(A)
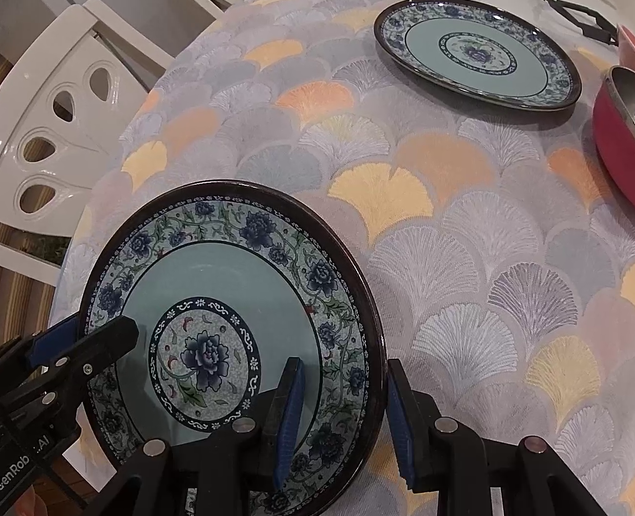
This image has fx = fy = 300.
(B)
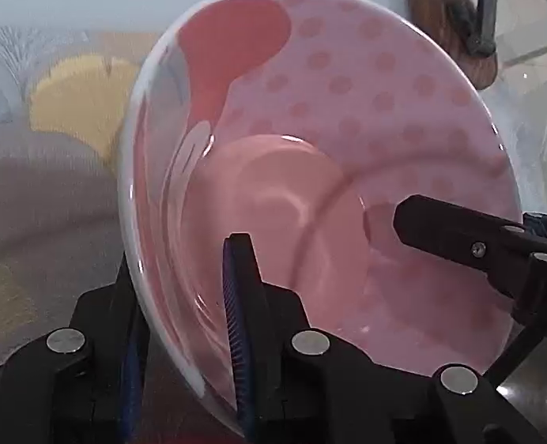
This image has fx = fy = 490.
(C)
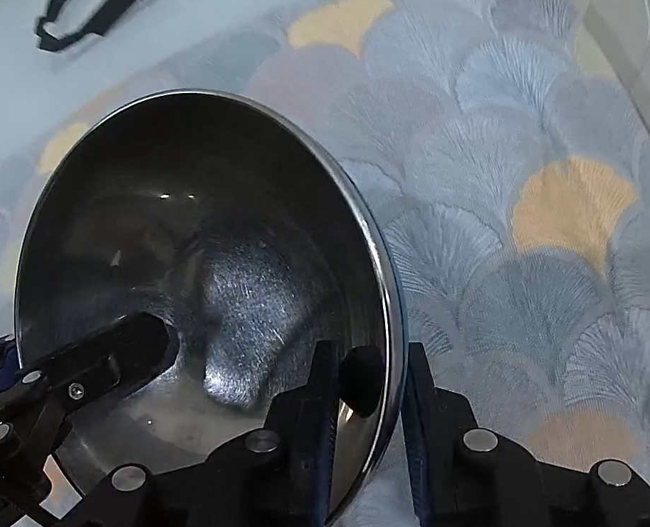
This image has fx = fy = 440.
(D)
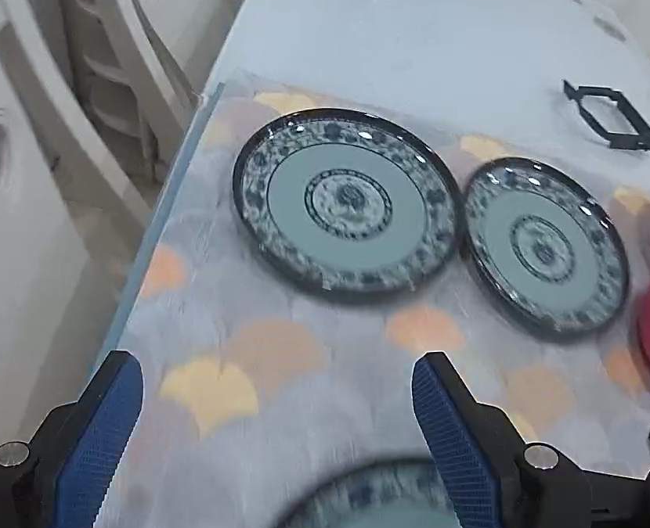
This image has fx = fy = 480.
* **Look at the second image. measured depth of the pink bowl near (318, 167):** 18.2 cm
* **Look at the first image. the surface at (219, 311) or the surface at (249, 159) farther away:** the surface at (249, 159)
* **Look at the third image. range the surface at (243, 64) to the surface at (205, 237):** 12.1 cm
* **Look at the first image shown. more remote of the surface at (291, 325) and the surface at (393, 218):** the surface at (393, 218)
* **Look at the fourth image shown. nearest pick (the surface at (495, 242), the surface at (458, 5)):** the surface at (495, 242)
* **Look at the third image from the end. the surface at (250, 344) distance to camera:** 8.7 cm
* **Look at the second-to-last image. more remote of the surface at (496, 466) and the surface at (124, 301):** the surface at (124, 301)
